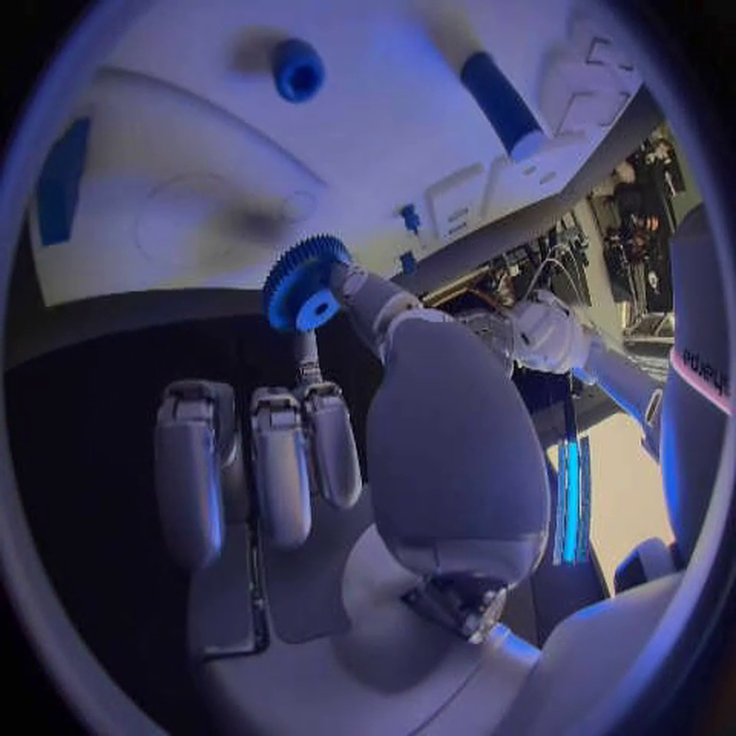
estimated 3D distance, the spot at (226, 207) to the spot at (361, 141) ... 7 centimetres
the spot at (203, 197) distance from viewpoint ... 7 centimetres
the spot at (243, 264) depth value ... 13 centimetres
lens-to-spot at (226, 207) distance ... 8 centimetres
